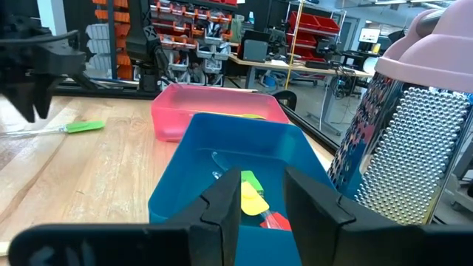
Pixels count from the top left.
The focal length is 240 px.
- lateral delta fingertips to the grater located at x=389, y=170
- 13.9 centimeters right
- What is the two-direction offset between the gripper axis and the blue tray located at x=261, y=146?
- 3.4 centimeters right, 12.2 centimeters down
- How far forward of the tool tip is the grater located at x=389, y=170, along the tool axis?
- roughly 11.2 centimeters
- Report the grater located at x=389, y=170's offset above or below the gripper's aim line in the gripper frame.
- 6.0 centimeters down
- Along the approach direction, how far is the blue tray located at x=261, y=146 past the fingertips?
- roughly 31.1 centimeters
